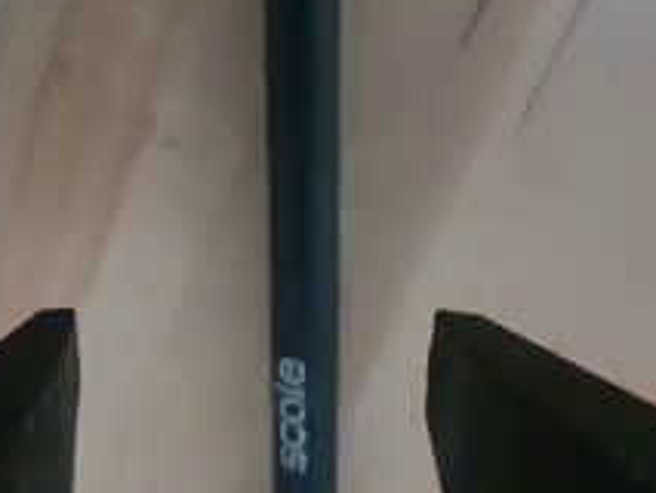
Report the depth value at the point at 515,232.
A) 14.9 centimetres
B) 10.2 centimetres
A) 14.9 centimetres

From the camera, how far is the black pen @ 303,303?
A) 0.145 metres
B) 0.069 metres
A) 0.145 metres

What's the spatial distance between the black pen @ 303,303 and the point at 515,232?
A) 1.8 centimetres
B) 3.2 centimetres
B) 3.2 centimetres

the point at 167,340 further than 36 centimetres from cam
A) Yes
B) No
B) No

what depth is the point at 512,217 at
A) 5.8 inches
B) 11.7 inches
A) 5.8 inches

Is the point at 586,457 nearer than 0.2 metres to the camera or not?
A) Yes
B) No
A) Yes

